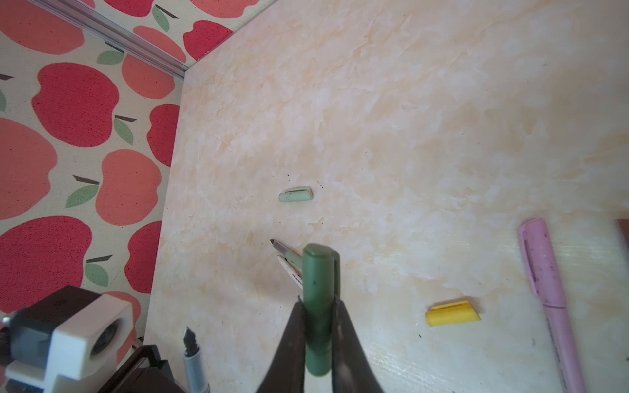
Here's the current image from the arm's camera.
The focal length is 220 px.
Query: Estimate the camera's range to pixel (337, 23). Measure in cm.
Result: ~33.5 cm
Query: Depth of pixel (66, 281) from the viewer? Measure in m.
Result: ~0.484 m
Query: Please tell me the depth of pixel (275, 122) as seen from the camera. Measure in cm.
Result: ~38.3 cm
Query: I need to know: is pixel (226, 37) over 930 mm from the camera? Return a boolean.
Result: false
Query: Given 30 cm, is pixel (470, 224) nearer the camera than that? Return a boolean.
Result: true
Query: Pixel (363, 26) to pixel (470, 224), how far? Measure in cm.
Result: ~27.4 cm
